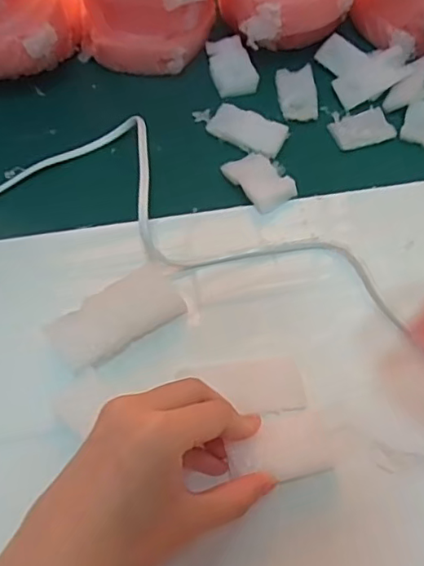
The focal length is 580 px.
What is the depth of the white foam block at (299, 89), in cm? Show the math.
Edge pixels: (287, 69), (298, 121)
Physical span ≈ 4.0 cm
Span in pixels = √((298 − 287)² + (121 − 69)²) = 53 px
Depth = focal length × physical span ÷ span in pixels = 580 × 4.0 ÷ 53 = 43.8 cm
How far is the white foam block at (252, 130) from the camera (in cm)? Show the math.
Edge pixels: (213, 115), (282, 145)
Physical span ≈ 5.4 cm
Span in pixels = √((282 − 213)² + (145 − 115)²) = 75 px
Depth = focal length × physical span ÷ span in pixels = 580 × 5.4 ÷ 75 = 41.8 cm
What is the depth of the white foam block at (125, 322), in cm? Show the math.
Edge pixels: (53, 348), (173, 273)
Physical span ≈ 7.9 cm
Span in pixels = √((173 − 53)² + (348 − 273)²) = 142 px
Depth = focal length × physical span ÷ span in pixels = 580 × 7.9 ÷ 142 = 32.3 cm
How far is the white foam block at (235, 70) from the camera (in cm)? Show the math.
Edge pixels: (225, 37), (239, 96)
Physical span ≈ 4.6 cm
Span in pixels = √((239 − 225)² + (96 − 37)²) = 61 px
Depth = focal length × physical span ÷ span in pixels = 580 × 4.6 ÷ 61 = 43.7 cm
